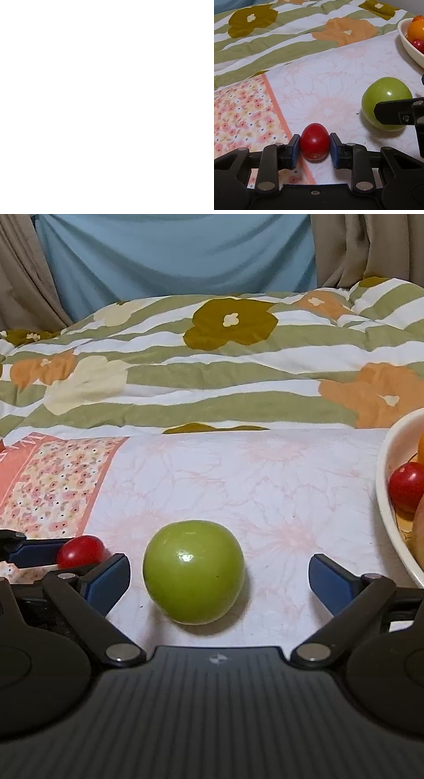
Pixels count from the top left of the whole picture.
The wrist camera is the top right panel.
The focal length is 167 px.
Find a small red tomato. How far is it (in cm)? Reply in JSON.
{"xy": [315, 144], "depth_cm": 13.7}
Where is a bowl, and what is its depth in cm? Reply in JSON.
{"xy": [416, 52], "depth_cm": 21.0}
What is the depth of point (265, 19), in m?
0.689
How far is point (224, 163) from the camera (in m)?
0.082
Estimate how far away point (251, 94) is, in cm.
21.6
